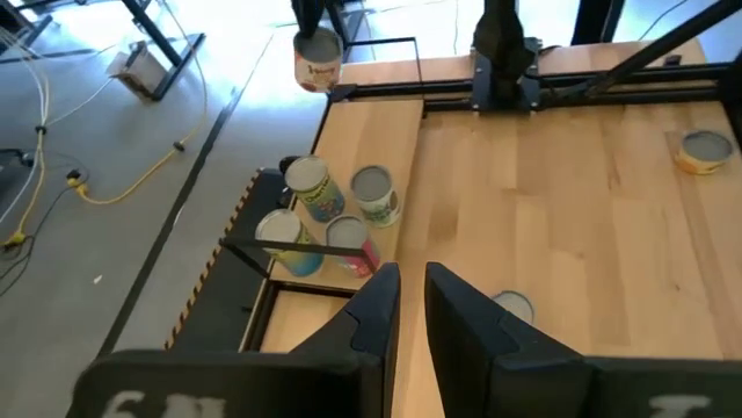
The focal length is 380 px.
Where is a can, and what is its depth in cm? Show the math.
Position in the image: (310, 181)
Edge pixels: (301, 200), (330, 177)
Size in pixels = sqrt((330 - 301)^2 + (200 - 177)^2) = 37 px
Actual size ≈ 5.8 cm
Distance = focal length * actual size / size in pixels = 380 * 5.8 / 37 = 59.6 cm
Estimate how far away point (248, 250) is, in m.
1.524
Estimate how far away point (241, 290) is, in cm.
163.0
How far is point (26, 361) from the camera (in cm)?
171.0
